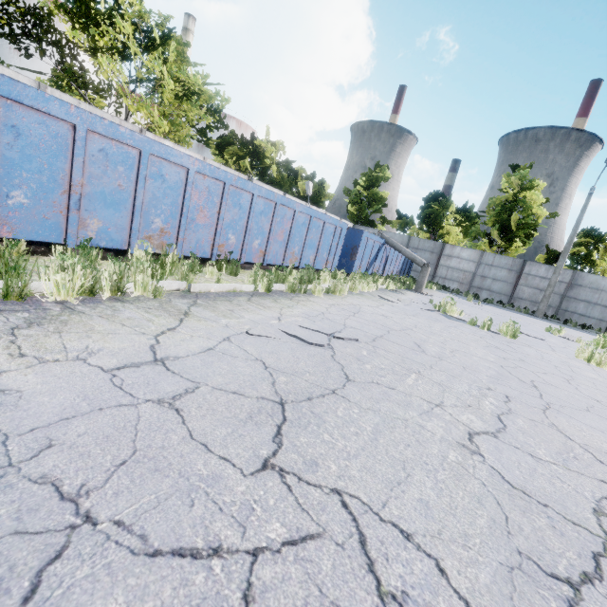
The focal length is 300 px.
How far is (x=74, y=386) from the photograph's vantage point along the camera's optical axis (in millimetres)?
1993

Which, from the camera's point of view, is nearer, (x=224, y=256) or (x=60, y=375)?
(x=60, y=375)

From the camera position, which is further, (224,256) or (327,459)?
(224,256)

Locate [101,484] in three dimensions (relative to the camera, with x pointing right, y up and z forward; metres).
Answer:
(-0.92, -0.83, 1.39)

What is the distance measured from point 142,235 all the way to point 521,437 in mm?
6529

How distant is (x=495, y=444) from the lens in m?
2.63

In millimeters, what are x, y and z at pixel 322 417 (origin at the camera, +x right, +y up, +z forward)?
(151, -890, 2363)

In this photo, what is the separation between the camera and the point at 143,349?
8.88 ft

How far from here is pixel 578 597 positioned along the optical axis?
4.68 feet

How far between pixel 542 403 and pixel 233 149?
1834 centimetres

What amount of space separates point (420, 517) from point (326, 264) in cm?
1110

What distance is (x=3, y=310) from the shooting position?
2.76 m

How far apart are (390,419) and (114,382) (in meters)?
2.17

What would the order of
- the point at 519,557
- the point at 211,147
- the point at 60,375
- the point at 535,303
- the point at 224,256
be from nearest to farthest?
the point at 519,557 < the point at 60,375 < the point at 224,256 < the point at 211,147 < the point at 535,303

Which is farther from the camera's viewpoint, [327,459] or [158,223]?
[158,223]

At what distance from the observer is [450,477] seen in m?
2.04

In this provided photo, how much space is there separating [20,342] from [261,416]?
1.94m

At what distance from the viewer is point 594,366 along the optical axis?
25.0ft

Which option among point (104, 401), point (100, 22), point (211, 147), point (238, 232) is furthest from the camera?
point (211, 147)

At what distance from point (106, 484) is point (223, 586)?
70 centimetres

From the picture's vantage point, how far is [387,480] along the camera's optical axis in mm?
1871

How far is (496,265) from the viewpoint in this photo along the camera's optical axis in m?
23.6

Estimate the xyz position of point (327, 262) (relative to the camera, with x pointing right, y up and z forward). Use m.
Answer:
(0.99, 1.69, 12.41)
